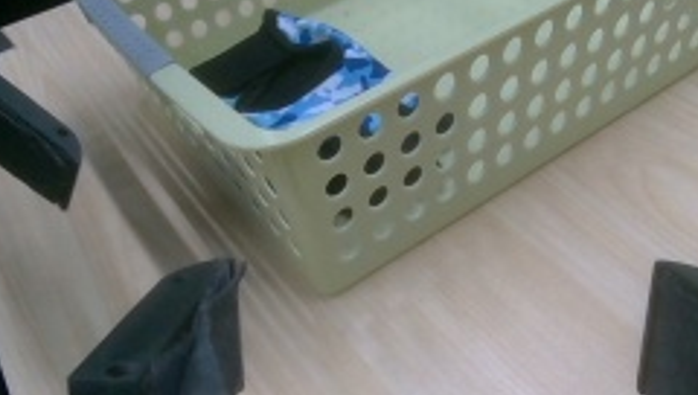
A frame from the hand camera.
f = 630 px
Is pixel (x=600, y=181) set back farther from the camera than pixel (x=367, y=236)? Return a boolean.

true

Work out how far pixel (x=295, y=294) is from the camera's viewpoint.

0.242m

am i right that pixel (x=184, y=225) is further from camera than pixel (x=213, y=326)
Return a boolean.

true

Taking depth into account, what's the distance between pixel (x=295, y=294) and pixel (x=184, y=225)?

0.068m

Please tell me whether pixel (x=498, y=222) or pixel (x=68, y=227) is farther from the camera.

pixel (x=68, y=227)

